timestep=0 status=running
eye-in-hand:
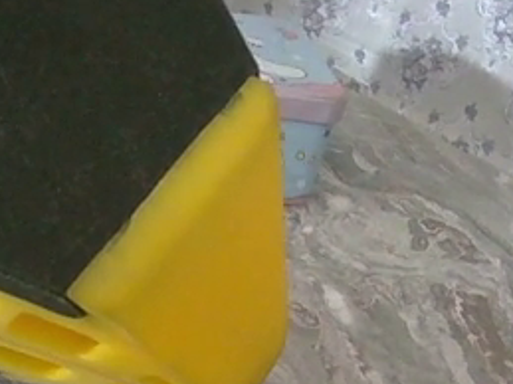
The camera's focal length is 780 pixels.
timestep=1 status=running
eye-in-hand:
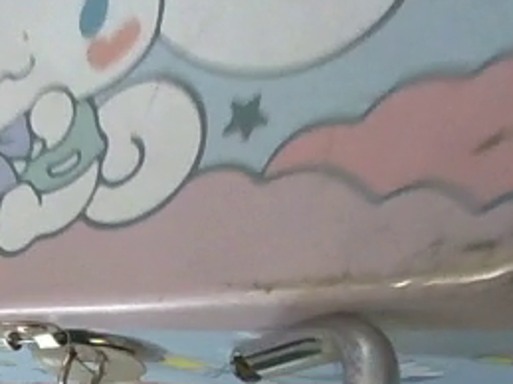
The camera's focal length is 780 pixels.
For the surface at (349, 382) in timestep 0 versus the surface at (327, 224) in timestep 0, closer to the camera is the surface at (349, 382) in timestep 0.
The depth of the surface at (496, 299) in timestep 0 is 18 in.
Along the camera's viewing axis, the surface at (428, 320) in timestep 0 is 17 in out.
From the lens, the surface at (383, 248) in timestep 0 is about 19 in away.
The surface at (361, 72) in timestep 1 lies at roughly 3 in from the camera.
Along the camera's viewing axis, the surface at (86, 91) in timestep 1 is 4 in out.
